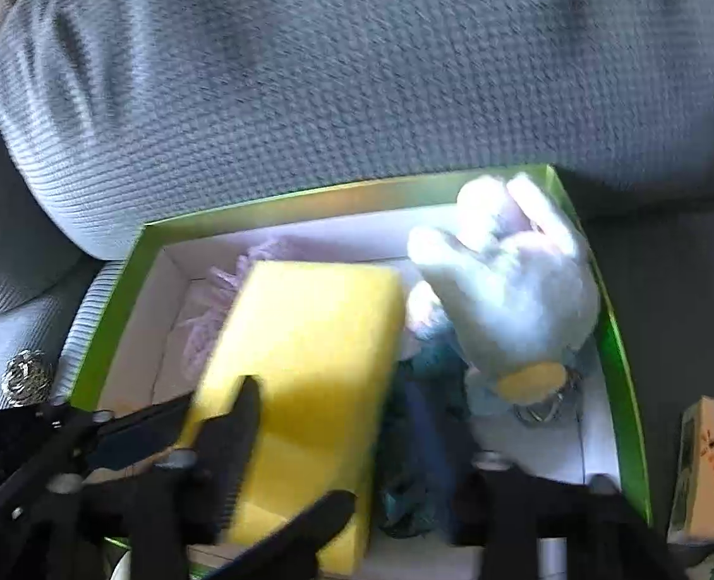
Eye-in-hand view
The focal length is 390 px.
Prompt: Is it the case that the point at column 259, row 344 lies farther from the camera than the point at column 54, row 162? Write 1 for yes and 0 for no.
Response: 0

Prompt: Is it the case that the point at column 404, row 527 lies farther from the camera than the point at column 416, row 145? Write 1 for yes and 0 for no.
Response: 0

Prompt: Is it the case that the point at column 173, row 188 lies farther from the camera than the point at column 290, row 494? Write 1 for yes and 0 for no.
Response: 1

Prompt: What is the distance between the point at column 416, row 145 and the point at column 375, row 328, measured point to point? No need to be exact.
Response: 115 mm

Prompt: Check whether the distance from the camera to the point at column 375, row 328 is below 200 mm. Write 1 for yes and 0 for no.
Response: 1

